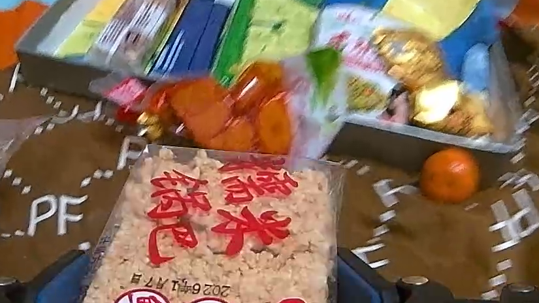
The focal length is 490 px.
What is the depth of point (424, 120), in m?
0.298
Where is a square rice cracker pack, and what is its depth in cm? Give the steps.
Position in the image: (204, 278)
Edge pixels: (94, 262), (334, 281)
Size in the image = √((334 − 94)² + (281 − 262)²) = 241 px
Real size ≈ 6.3 cm
Depth = focal length × real size ÷ size in the image = 490 × 6.3 ÷ 241 = 12.8 cm
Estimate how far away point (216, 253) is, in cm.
12.7
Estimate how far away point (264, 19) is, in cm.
41.1
